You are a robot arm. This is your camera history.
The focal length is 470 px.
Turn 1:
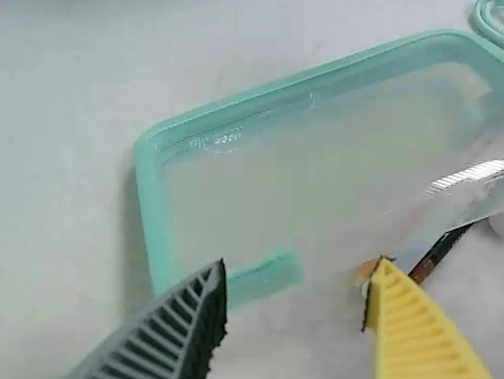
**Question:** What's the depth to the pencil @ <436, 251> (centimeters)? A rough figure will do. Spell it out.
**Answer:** twenty-two centimetres

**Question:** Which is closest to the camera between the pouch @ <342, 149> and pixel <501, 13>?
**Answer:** the pouch @ <342, 149>

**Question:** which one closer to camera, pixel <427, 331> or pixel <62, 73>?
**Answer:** pixel <427, 331>

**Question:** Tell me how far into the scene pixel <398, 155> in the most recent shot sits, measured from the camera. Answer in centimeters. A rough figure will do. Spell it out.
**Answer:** twenty-six centimetres

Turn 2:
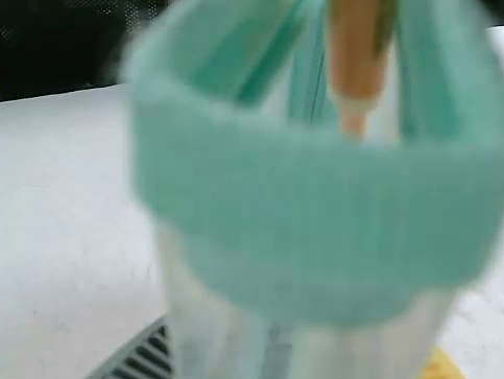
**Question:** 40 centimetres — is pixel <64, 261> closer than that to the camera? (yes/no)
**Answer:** yes

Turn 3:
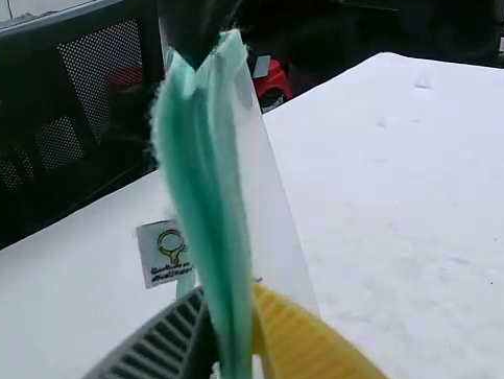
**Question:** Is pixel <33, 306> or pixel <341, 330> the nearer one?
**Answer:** pixel <341, 330>

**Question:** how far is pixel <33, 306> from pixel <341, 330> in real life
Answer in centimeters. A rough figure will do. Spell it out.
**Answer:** twenty-five centimetres

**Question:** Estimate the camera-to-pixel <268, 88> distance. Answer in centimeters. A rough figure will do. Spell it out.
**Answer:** one hundred ninety centimetres

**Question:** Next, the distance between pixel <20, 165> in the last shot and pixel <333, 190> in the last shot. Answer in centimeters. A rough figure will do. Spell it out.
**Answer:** thirty-eight centimetres

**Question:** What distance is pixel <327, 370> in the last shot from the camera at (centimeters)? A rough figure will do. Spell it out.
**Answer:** ten centimetres

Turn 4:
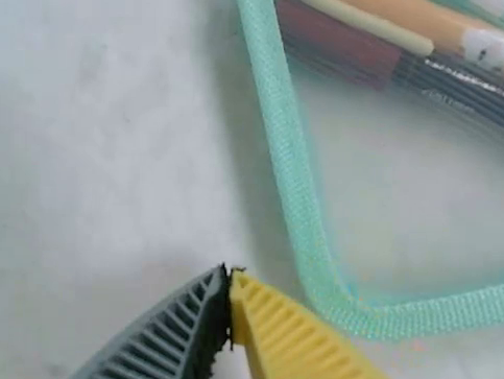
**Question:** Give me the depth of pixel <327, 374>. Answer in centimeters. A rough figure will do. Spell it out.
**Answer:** nine centimetres

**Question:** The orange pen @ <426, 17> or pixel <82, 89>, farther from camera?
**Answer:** pixel <82, 89>

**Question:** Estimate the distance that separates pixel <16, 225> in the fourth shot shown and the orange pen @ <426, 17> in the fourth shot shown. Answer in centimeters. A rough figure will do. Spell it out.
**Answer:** fourteen centimetres

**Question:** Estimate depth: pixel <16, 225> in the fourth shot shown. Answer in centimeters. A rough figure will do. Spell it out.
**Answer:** sixteen centimetres

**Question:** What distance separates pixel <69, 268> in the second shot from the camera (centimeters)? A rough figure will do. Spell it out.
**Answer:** twenty-nine centimetres

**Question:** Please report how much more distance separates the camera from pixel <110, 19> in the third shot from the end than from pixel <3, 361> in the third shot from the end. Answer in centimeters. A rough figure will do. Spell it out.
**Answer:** thirty centimetres

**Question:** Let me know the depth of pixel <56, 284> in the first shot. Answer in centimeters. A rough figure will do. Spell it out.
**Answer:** twenty-four centimetres

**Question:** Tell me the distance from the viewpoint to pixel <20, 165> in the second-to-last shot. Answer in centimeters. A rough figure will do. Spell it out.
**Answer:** fifty-seven centimetres

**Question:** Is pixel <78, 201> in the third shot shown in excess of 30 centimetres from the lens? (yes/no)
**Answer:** yes

